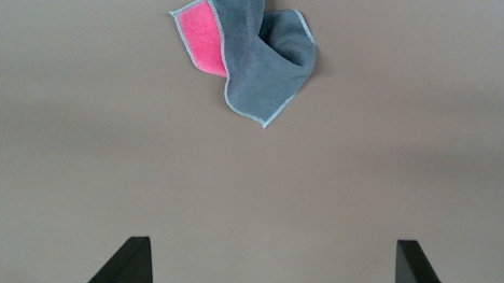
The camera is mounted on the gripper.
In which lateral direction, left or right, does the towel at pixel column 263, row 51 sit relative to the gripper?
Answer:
Easy: left.
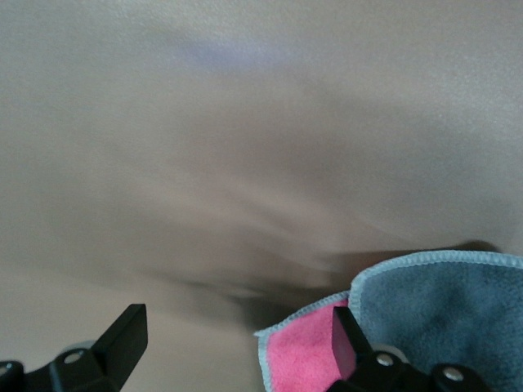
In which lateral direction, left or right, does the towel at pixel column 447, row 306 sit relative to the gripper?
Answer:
Easy: right.
